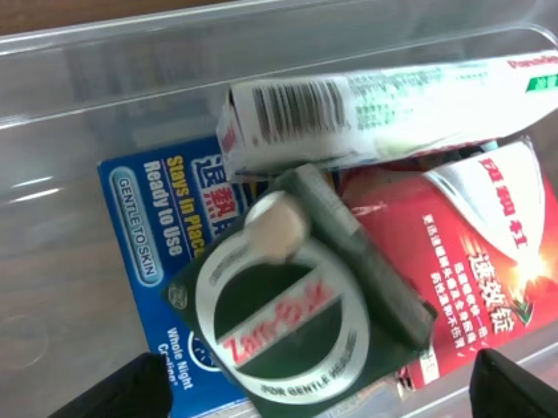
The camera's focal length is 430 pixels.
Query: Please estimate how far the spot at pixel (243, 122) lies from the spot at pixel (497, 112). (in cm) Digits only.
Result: 9.1
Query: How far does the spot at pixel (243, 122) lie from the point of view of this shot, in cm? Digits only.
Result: 12.3
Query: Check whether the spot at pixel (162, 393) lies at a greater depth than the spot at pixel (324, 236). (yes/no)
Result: No
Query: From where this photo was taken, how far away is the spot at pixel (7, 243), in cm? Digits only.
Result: 18.4
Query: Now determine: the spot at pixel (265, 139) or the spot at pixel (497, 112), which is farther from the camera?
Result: spot at pixel (497, 112)
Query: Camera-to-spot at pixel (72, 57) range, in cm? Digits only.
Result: 11.2
